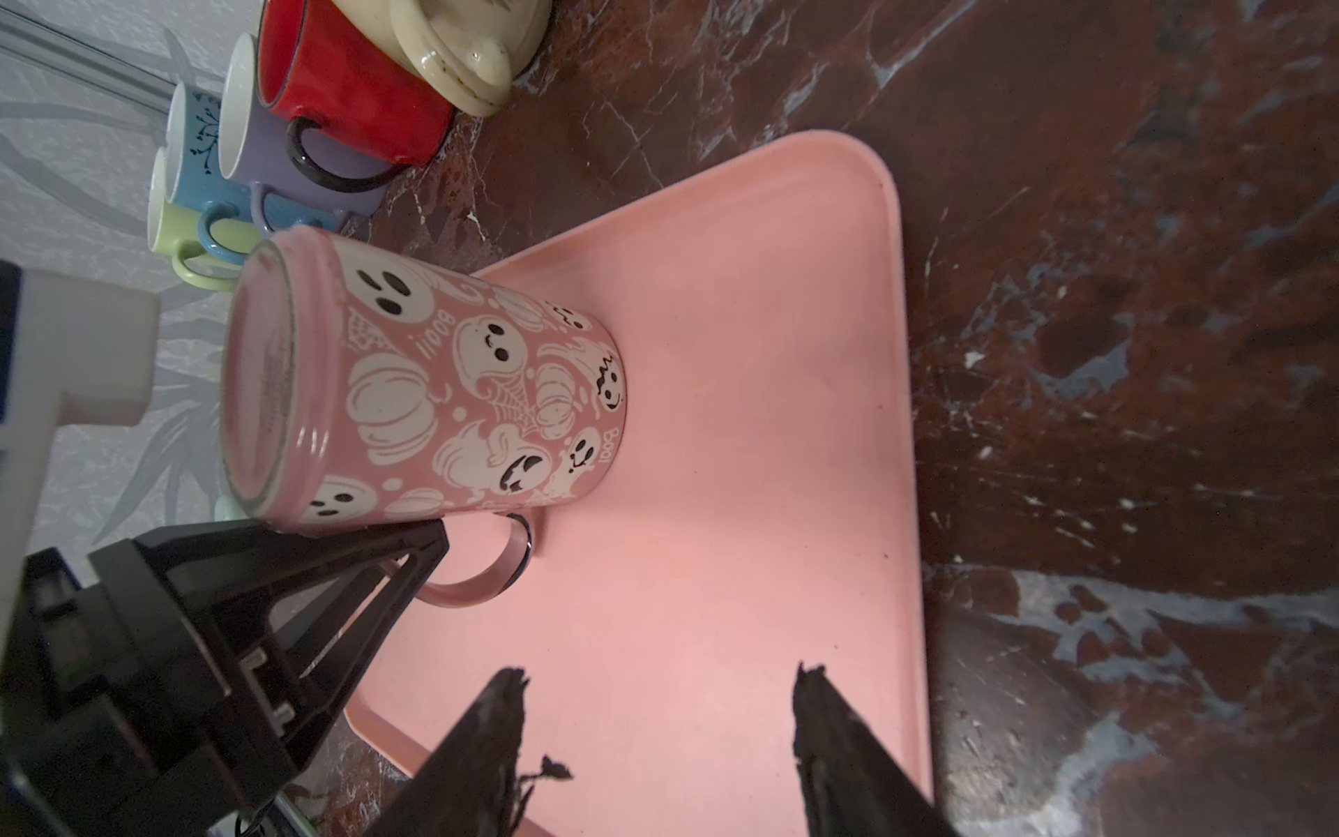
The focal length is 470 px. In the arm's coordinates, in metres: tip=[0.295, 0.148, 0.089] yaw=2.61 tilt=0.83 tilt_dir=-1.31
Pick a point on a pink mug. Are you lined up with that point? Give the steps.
Pink mug: at (465, 392)
Where the gripper would land if lowered vertically: (800, 603)
Gap right in the picture: about -0.075 m
Gap up in the picture: about 0.063 m
Picture right, in the arm's axes = (cos(yaw), sin(yaw)) = (cos(2.61), sin(2.61)) = (-0.862, 0.507)
Picture up, in the arm's axes = (-sin(yaw), cos(yaw)) = (-0.507, -0.862)
Move = gap right * picture right + gap up * picture up = -0.075 * (-0.862, 0.507) + 0.063 * (-0.507, -0.862) = (0.033, -0.092) m
New position = tip + move = (0.295, 0.148) + (0.033, -0.092) = (0.328, 0.056) m
Length of the move = sqrt(0.033^2 + (-0.092)^2) = 0.098 m
Lined up (within 0.02 m)? 0.098 >= 0.02, so no
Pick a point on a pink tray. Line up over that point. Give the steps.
Pink tray: at (730, 347)
Where the gripper would land if lowered vertically: (800, 603)
Gap right in the picture: about -0.025 m
Gap up in the picture: about 0.084 m
Picture right, in the arm's axes = (cos(yaw), sin(yaw)) = (cos(2.61), sin(2.61)) = (-0.862, 0.507)
Picture up, in the arm's axes = (-sin(yaw), cos(yaw)) = (-0.507, -0.862)
Move = gap right * picture right + gap up * picture up = -0.025 * (-0.862, 0.507) + 0.084 * (-0.507, -0.862) = (-0.021, -0.085) m
New position = tip + move = (0.295, 0.148) + (-0.021, -0.085) = (0.274, 0.063) m
Length of the move = sqrt((-0.021)^2 + (-0.085)^2) = 0.088 m
Lined up to begin with (within 0.02 m)? 0.088 >= 0.02, so no
